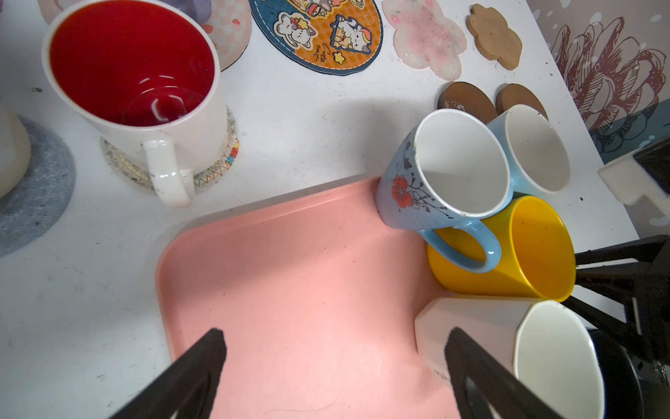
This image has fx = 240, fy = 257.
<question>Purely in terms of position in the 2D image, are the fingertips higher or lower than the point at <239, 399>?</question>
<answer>higher</answer>
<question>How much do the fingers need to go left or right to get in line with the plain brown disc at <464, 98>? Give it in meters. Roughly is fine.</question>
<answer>0.19m to the right</answer>
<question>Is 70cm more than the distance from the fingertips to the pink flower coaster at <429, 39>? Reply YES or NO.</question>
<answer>YES</answer>
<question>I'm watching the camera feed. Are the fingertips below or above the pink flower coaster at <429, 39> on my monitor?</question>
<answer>below</answer>
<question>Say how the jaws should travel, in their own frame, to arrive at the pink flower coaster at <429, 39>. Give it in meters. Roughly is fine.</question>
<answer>0.15m to the right / 0.14m up / 0.37m forward</answer>
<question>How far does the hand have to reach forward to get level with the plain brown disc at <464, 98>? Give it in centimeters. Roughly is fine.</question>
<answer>31cm</answer>
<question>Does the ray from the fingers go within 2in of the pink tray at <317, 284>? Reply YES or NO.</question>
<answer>NO</answer>
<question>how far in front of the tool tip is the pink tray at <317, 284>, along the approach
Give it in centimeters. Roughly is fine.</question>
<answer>10cm</answer>
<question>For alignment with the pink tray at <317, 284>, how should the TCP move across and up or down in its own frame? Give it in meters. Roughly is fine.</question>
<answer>0.01m to the left / 0.08m down</answer>
